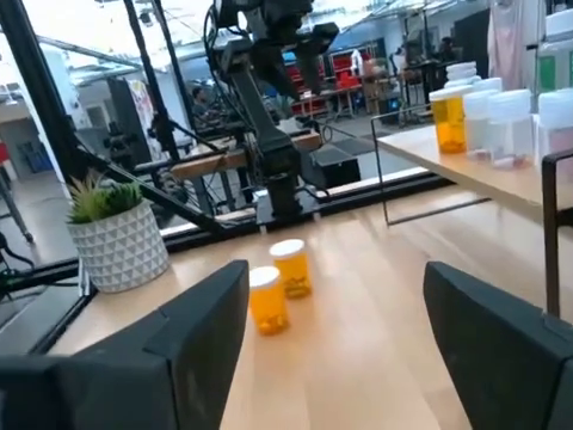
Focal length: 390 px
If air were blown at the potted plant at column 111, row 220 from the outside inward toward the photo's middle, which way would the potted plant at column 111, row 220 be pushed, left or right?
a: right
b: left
a

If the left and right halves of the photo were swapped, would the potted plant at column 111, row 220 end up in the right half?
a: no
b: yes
b

